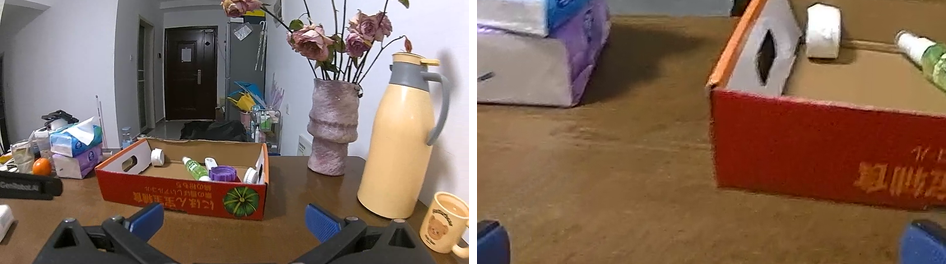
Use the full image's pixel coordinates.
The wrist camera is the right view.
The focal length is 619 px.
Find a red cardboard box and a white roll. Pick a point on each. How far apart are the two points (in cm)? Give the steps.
Red cardboard box: at (925, 176), depth ~ 33.7 cm
White roll: at (826, 34), depth ~ 50.7 cm
Gap in the image plane ~ 9.6 cm
Depth gap = 50.7 - 33.7 = 17.0 cm
Total distance = sqrt(gap in the image plane**2 + depth gap**2) = sqrt(9.6**2 + 17.0**2) = 19.5 cm
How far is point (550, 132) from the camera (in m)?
0.443
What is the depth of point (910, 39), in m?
0.511
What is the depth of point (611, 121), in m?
0.456
